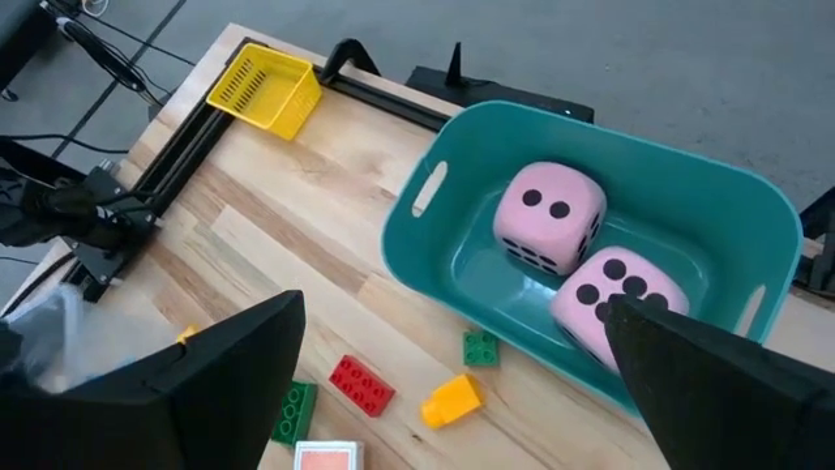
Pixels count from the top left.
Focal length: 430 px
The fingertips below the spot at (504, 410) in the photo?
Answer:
no
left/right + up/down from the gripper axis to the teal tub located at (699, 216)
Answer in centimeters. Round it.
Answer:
right 23, then down 5
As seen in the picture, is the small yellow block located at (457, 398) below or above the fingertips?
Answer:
below
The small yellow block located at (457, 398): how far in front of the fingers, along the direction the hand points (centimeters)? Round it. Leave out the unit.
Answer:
22
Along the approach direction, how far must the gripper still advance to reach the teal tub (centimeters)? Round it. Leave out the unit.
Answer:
24
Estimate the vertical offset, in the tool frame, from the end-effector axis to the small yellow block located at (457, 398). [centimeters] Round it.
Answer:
down 22
